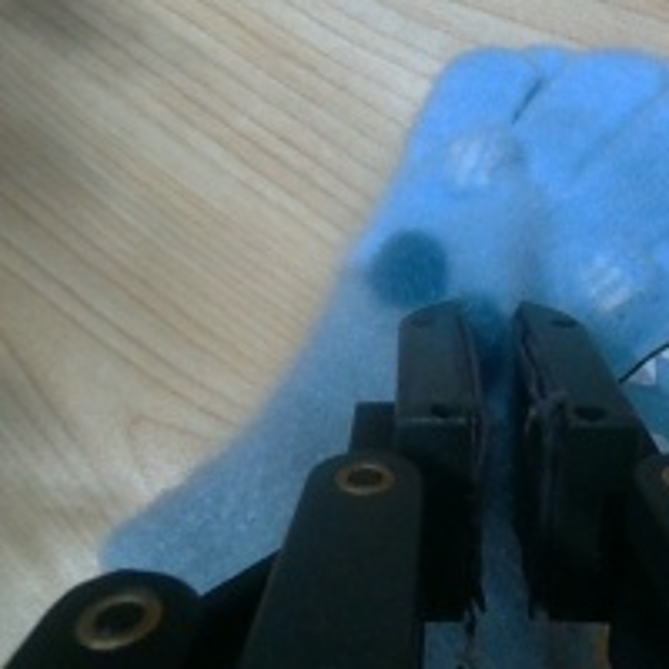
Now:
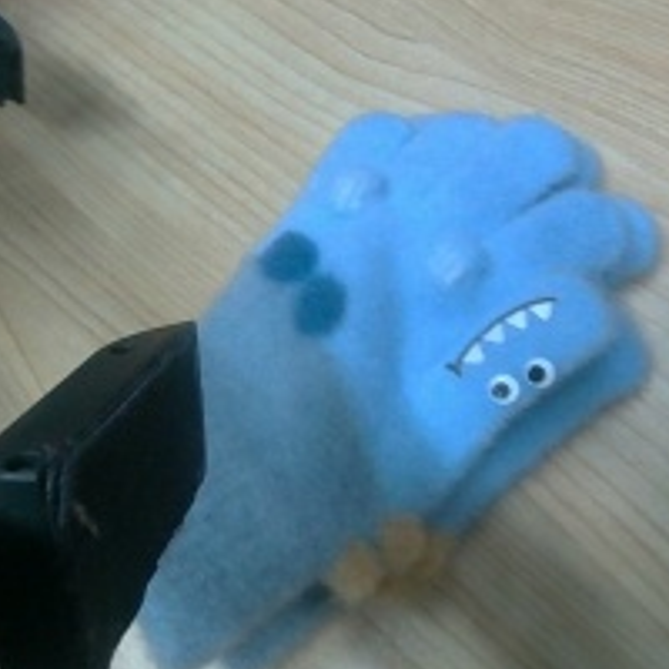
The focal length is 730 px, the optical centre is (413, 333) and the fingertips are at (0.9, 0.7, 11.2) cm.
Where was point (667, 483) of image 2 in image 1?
out of view
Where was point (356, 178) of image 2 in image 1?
[480, 144]
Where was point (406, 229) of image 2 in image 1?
[554, 219]
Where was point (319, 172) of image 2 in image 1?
[420, 135]
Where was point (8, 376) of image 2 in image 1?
[21, 417]
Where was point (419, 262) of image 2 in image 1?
[571, 274]
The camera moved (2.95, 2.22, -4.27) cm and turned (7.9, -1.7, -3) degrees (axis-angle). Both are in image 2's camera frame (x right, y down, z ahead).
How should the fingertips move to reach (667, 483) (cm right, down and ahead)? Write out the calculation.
In image 1: out of view, so can't triangulate
Estimated depth ≈ 14.6 cm
Right of the camera = (x − centre x) × depth / focal length = (667 − 413) × 14.6 / 730 = 5.1 cm
Down from the camera = (y − centre y) × depth / focal length = (483 − 333) × 14.6 / 730 = 3.0 cm
From the fingertips = (right, down, depth) − fingertips = (5.1, 3.0, 14.6) − (0.9, 0.7, 11.2) = (4.2, 2.3, 3.4) cm
If I closed now, would that point be between the fingertips? no
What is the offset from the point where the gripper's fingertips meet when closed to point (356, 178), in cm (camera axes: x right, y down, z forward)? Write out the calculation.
In image 1: (480, 144)
Lens distortion: small
With the camera's turn undone = (480, 144) rotated by (-7.9, 1.7, 3) degrees = (507, 252)
Shift in x = 507 − 356 = 151 px
Pixels from centre = 507 − 413 = 94 px
Depth = (focal length × move right − pixels from centre × move ahead) / shift = (730 × 2.95 − 94 × (-4.27)) / 151 = (2153.5 − (-401.38)) / 151 = 2554.88 / 151 = 16.9 cm
Right of the camera = (x − centre x) × depth / focal length = (356 − 413) × 16.9 / 730 = -1.3 cm
Down from the camera = (y − centre y) × depth / focal length = (178 − 333) × 16.9 / 730 = -3.6 cm
From the fingertips = (right, down, depth) − fingertips = (-1.3, -3.6, 16.9) − (0.9, 0.7, 11.2) = (-2.2, -4.3, 5.7) cm
If I closed now, would that point be between the fingertips? no
